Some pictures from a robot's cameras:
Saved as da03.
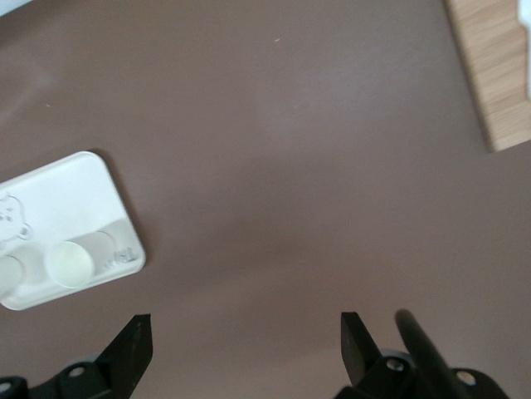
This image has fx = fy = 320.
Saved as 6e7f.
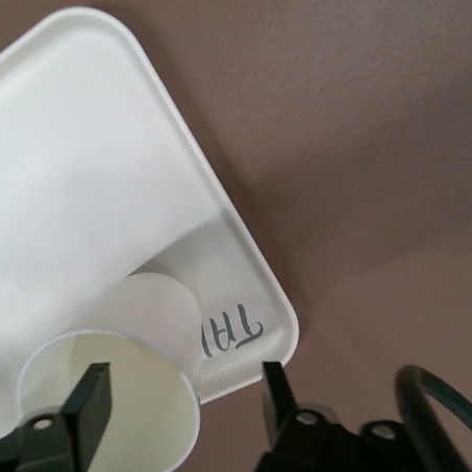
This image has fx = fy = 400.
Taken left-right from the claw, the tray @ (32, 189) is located 90 millimetres left.
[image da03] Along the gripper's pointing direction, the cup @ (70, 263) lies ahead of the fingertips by 308 millimetres.
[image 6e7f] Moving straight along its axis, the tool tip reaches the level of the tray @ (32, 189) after 74 millimetres.
